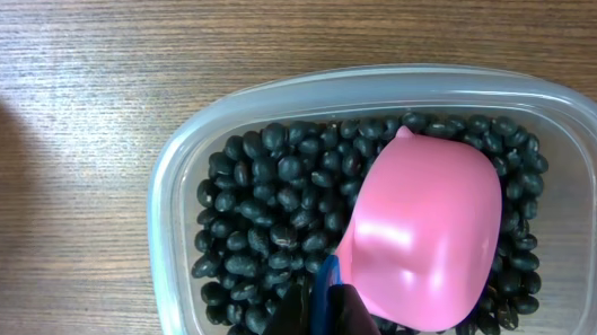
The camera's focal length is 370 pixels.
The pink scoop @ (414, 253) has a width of 5.2 cm.
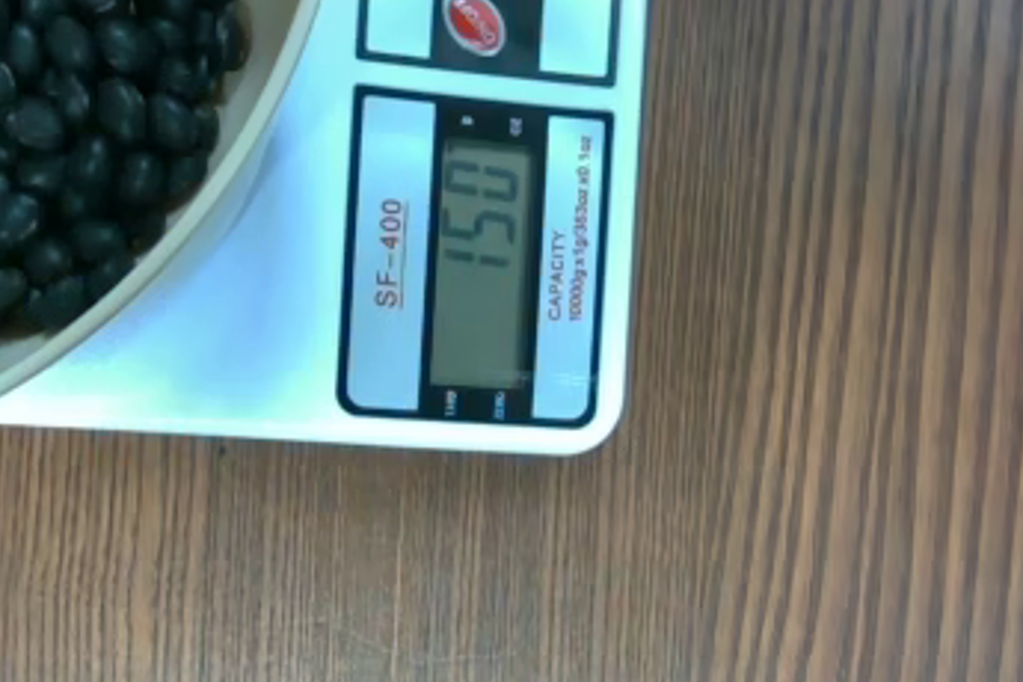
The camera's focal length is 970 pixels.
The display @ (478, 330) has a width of 1.9 cm.
